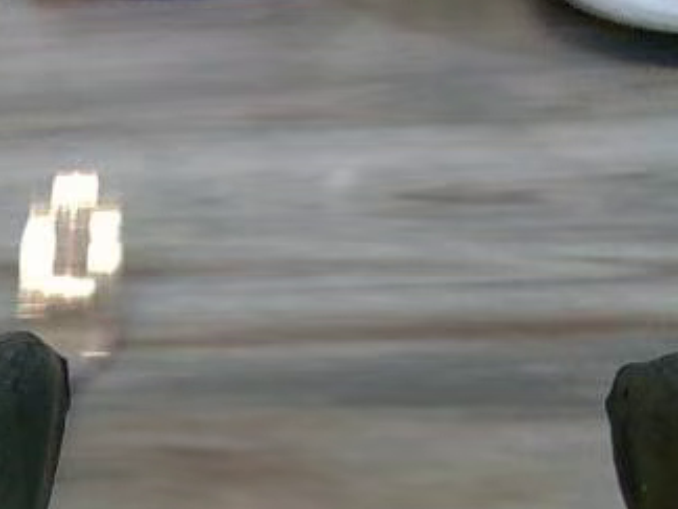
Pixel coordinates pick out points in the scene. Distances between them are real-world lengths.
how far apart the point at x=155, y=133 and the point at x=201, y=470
7.2 in.
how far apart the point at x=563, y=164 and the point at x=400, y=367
5.0 in.
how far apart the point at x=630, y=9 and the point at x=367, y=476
10.8 in.
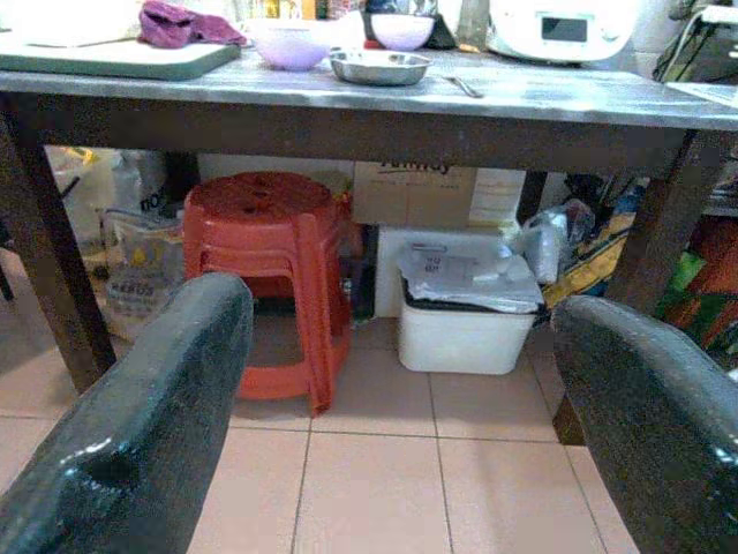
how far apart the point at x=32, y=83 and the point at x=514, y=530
40.8 in.
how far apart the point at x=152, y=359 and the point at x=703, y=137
30.6 in.
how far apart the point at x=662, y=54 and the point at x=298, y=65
38.0 in.
